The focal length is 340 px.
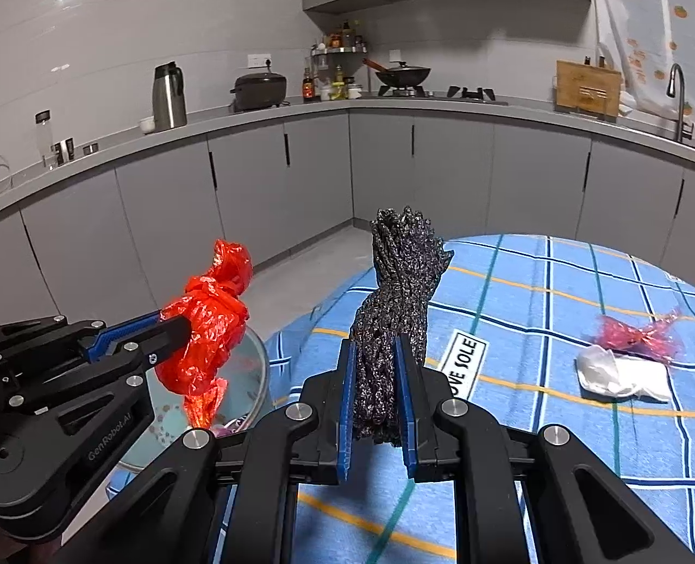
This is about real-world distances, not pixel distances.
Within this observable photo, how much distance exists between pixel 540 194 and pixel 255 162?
4.060ft

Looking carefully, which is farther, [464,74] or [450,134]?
[464,74]

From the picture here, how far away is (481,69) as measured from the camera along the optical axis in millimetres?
1552

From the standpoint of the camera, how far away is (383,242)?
172 mm

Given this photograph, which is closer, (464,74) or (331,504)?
(331,504)

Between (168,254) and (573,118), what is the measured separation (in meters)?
1.672

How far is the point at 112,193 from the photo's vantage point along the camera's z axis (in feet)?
3.054

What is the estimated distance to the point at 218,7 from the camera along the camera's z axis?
1.331m

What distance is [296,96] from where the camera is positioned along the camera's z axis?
200.2cm

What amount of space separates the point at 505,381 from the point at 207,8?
2.131m

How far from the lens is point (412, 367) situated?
0.099 meters

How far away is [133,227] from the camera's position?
1.040 m

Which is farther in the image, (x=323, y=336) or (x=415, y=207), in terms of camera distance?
(x=415, y=207)

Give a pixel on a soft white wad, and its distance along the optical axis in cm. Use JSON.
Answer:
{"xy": [621, 373], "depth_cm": 21.0}

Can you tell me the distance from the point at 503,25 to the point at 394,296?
2043 mm

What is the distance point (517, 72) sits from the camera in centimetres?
142.6

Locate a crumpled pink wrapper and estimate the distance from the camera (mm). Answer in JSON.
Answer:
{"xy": [640, 333], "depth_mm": 245}

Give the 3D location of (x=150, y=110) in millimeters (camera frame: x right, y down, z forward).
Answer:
(-1044, -866, 1360)

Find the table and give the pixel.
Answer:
[646,449]

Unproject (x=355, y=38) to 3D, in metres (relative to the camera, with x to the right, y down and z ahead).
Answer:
(0.024, -1.640, 1.842)
